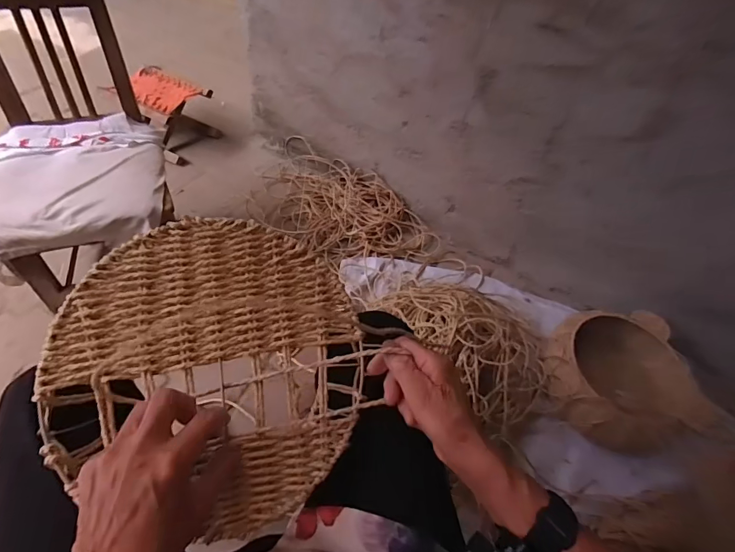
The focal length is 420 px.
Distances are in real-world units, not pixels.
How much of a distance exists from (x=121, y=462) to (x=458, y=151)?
1.045 m

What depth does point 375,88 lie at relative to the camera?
1.089 m

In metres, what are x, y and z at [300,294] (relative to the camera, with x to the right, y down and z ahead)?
(-0.070, 0.019, 0.430)

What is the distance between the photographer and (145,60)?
1753mm

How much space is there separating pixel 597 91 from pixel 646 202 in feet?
1.039

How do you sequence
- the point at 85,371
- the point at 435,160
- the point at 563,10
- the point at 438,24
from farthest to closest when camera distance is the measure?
1. the point at 435,160
2. the point at 438,24
3. the point at 563,10
4. the point at 85,371

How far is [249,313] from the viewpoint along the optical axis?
0.407 metres

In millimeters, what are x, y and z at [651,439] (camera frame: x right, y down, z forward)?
(644, 368, 989)

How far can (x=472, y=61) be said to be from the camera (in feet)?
3.067

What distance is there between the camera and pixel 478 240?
50.96 inches

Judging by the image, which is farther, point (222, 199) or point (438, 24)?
point (222, 199)

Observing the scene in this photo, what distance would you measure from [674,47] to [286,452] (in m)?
1.029

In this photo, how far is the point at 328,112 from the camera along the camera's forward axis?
1.263 m

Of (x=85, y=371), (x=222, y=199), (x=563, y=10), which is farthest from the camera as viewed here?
(x=222, y=199)

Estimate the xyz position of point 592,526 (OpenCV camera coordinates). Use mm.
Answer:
(455, 504, 886)

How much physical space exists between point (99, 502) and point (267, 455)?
13.6cm

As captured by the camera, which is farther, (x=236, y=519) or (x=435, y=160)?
(x=435, y=160)

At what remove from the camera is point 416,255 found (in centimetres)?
130.5

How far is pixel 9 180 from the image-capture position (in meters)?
0.794

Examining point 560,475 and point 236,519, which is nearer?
point 236,519

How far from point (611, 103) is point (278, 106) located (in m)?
0.959

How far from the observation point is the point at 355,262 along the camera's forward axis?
4.041 feet

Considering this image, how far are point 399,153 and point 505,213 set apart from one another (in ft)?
1.160
